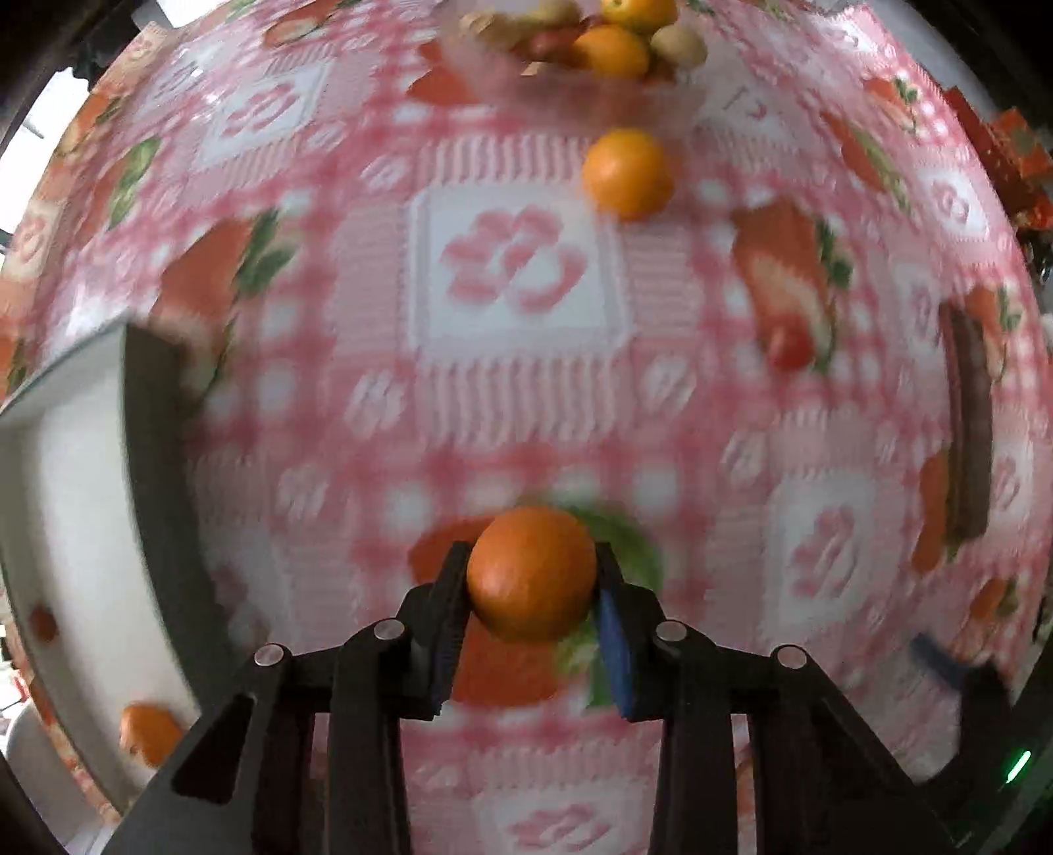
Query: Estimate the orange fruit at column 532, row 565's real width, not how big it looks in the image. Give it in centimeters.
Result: 3.1 cm
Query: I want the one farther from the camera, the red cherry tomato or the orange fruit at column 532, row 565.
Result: the red cherry tomato
